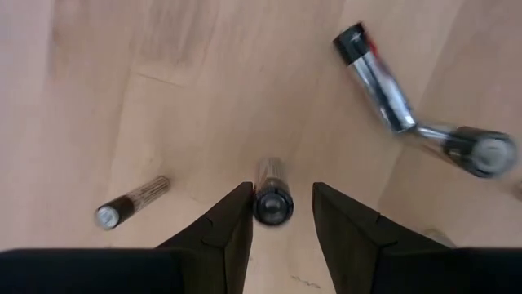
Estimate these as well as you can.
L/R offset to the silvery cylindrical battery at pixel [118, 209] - Left: 6.7cm.
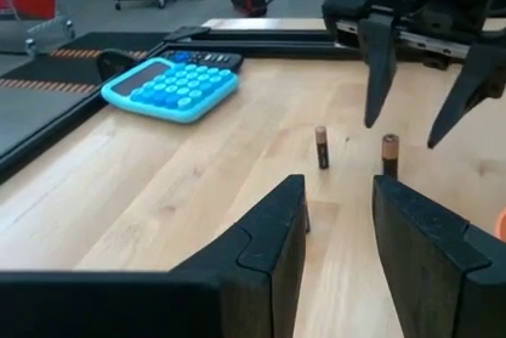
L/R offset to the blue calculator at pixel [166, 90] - Left: 18.6cm.
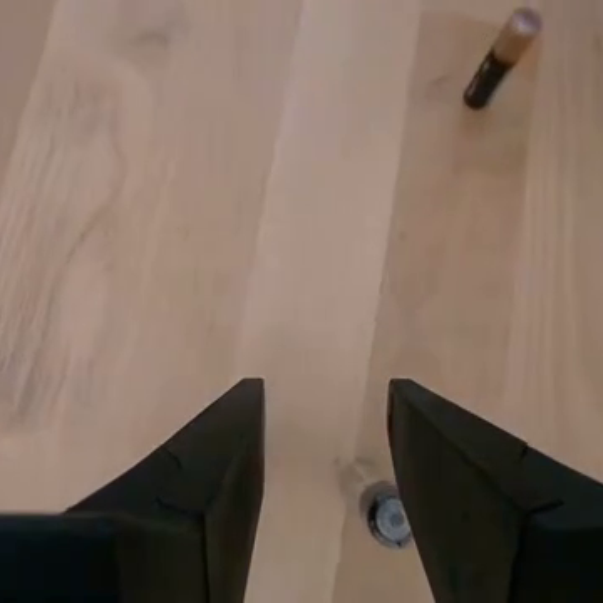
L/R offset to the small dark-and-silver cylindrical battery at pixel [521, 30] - Right: 6.0cm.
